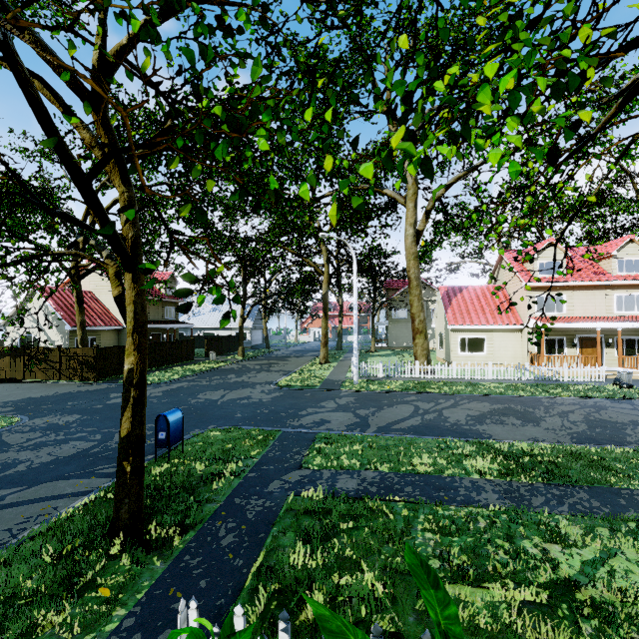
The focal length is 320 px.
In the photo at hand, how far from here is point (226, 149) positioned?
90.9 inches

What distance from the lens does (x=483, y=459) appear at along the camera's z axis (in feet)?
27.5

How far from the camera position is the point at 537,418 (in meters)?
12.2

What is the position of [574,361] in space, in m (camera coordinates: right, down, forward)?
(16.72, 2.78, 20.94)

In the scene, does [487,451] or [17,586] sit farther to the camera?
[487,451]

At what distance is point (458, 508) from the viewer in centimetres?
601

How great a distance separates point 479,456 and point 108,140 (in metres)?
10.7

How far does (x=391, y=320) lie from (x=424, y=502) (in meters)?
37.3

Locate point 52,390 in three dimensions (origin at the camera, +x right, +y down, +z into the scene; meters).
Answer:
(-14.89, 3.98, 17.81)

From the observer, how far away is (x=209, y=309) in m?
50.3

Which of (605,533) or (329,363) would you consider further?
(329,363)

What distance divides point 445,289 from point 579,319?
9314 millimetres

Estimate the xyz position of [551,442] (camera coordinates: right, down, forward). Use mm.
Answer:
(7163, 3805, 9859)

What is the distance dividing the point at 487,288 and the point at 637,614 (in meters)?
26.2

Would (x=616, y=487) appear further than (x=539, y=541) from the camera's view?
Yes

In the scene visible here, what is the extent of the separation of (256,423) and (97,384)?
1373cm

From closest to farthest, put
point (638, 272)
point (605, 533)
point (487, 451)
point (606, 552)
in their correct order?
point (606, 552)
point (605, 533)
point (487, 451)
point (638, 272)

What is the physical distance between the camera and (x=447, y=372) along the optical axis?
22.4 meters

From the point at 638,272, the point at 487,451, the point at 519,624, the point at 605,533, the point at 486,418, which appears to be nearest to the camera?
the point at 519,624

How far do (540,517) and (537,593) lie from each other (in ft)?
6.20

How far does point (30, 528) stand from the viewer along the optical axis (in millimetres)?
5789

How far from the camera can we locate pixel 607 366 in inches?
874

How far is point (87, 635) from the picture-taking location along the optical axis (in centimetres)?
368
